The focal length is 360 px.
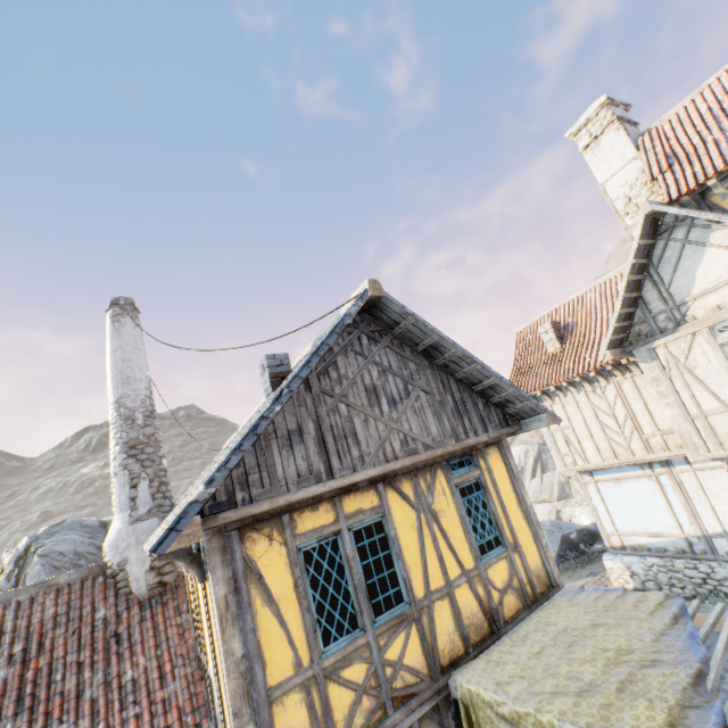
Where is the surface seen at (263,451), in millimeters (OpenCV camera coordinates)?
(-1345, 1163, 4863)

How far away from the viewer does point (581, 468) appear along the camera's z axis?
494 inches

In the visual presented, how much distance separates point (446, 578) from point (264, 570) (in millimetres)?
2886

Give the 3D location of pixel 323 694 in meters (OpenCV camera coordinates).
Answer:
(-0.48, 3.94, 4.34)

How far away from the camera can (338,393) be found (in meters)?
5.75

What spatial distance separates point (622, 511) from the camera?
12172 millimetres

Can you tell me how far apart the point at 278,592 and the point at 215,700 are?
7.49 feet

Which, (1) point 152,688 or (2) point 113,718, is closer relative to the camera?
(2) point 113,718

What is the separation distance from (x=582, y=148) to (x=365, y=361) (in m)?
11.7

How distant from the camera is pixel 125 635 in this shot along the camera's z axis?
6.71 m

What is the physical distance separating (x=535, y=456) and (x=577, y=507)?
28.9 ft

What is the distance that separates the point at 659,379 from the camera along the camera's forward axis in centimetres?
933

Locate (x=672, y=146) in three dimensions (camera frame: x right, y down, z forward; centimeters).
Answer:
(819, -577, 965)

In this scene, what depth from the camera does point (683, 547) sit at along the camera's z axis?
10.8 m

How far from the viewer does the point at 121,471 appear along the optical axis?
8.22m

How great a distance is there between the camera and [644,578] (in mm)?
11641

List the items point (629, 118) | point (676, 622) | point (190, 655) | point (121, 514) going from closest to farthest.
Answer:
point (676, 622)
point (190, 655)
point (121, 514)
point (629, 118)

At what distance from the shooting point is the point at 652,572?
11.4 meters

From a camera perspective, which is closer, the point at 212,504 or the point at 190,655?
the point at 212,504

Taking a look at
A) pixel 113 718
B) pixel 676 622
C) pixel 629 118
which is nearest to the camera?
pixel 676 622

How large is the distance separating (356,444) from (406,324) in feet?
7.50

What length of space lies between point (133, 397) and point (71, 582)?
3910mm

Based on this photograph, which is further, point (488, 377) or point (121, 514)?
point (121, 514)
